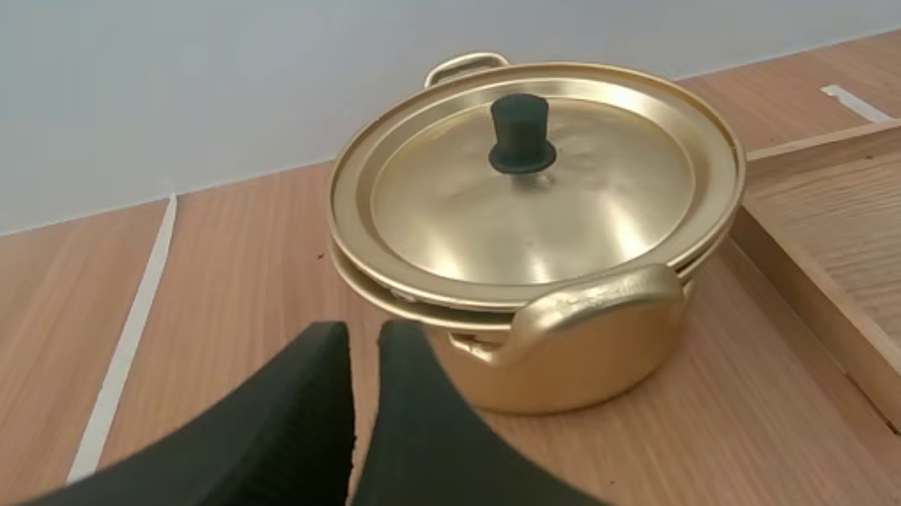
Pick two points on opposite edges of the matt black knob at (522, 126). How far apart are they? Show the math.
Actual size: about 3.2 cm
Edges: (522, 94), (522, 174)
Size in the image = 174 - 94 = 80 px
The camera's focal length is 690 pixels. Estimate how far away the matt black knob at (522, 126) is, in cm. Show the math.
Distance from the camera = focal length * actual size / size in the image = 690 * 3.2 / 80 = 27.6 cm
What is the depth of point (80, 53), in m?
0.437
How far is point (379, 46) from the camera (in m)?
0.464
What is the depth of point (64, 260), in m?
0.449
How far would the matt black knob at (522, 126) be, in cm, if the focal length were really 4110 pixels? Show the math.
Distance from the camera = focal length * actual size / size in the image = 4110 * 3.2 / 80 = 164.4 cm
